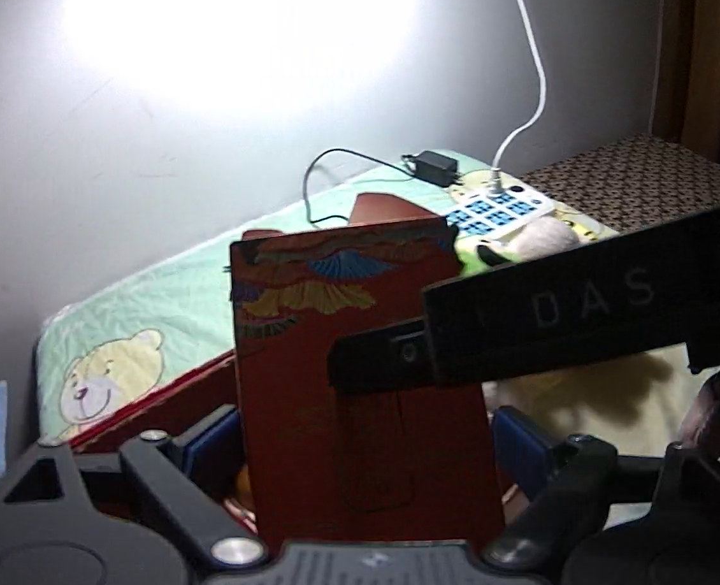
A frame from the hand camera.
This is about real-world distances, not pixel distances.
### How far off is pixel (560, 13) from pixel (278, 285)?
41.3 inches

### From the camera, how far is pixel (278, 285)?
6.1 inches

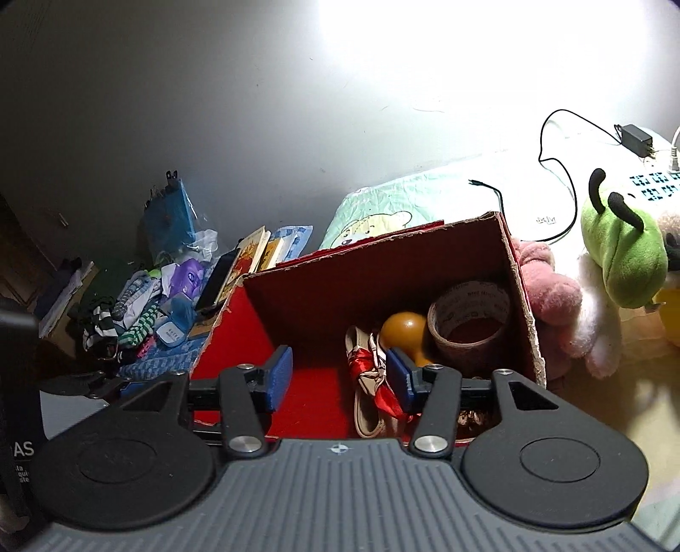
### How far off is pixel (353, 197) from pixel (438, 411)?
26.5 inches

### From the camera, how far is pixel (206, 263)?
33.6 inches

